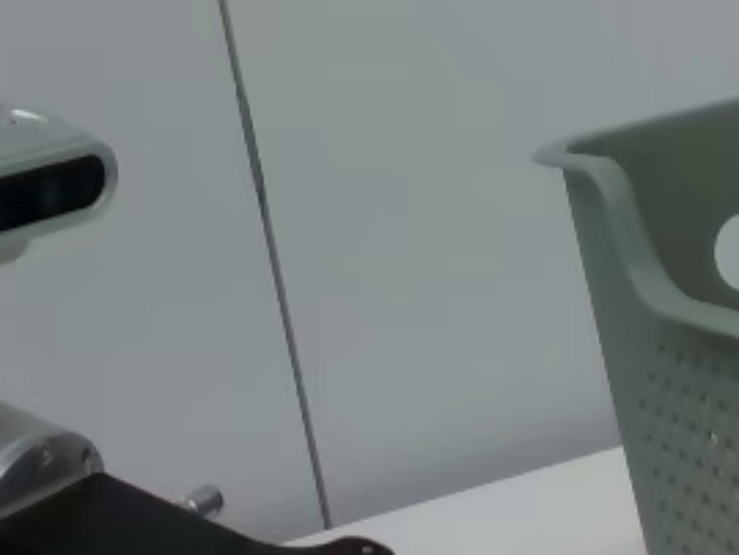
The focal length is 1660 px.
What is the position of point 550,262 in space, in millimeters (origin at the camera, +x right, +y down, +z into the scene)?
(95, -8, 884)

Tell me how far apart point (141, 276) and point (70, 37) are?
123 mm

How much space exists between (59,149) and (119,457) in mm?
348

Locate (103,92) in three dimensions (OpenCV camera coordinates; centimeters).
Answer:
(-13.0, -9.0, 80.1)

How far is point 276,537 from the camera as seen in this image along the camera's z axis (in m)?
0.86

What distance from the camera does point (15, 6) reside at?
2.563 feet

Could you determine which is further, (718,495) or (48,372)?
(48,372)

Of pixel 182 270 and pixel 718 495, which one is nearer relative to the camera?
pixel 718 495

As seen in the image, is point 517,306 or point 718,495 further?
point 517,306

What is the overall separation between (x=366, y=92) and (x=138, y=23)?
0.12m

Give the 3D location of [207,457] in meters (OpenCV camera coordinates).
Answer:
(-0.081, 0.090, 0.842)

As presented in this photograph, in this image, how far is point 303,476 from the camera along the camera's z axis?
86.0 cm

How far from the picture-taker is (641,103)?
88.6cm

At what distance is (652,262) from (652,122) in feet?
0.32

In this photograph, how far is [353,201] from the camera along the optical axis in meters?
0.85

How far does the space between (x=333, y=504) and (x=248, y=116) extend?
204 mm

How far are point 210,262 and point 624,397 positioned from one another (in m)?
0.35

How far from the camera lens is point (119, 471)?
828 millimetres

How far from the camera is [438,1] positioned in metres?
0.84

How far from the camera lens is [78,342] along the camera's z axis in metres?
0.81

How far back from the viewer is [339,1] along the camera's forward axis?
0.83m
